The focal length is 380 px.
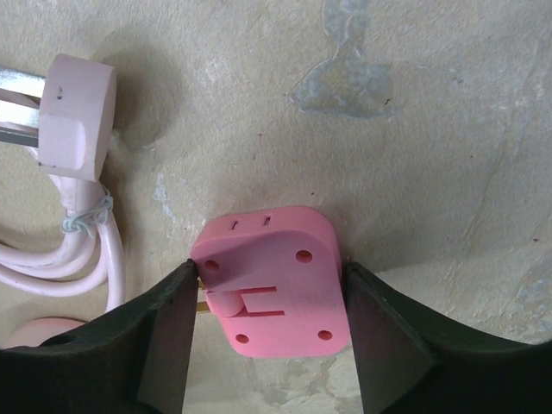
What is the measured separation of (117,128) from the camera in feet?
0.451

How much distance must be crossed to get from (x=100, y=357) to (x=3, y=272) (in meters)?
0.155

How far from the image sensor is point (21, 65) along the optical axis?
13.2cm

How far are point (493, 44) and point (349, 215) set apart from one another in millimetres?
69

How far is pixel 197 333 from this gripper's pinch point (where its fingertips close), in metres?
0.065

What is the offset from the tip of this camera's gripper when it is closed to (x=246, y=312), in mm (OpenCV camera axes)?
(-11, 14, 1)

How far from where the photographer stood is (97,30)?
12.1 centimetres

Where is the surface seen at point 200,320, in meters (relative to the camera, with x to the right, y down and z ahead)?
(-0.037, 0.055, 0.182)

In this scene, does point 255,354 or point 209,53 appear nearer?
point 209,53

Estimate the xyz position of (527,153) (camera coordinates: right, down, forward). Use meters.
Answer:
(0.079, -0.017, 0.117)

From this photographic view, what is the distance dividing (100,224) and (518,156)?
5.85 inches

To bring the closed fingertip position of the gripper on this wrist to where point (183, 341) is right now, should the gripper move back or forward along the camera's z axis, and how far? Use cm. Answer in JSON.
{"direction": "back", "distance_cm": 2.5}

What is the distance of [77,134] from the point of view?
102 mm

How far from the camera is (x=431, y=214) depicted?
0.436ft

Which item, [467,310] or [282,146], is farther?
[467,310]

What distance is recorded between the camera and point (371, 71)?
113 mm

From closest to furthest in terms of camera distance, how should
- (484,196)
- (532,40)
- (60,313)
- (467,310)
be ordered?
(532,40) < (484,196) < (467,310) < (60,313)

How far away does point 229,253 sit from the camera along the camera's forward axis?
0.442 ft

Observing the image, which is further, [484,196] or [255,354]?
[255,354]

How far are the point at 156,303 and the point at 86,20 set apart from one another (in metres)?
0.093

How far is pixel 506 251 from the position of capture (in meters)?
0.135

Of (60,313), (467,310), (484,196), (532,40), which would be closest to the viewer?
(532,40)

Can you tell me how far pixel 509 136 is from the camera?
0.116 meters

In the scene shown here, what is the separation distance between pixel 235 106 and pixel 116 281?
0.297 feet

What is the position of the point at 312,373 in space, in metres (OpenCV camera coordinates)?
(0.018, 0.084, 0.188)

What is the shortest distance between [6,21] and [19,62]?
13 mm

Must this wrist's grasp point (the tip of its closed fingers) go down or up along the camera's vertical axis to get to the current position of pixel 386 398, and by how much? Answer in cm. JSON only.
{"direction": "down", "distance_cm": 2.2}
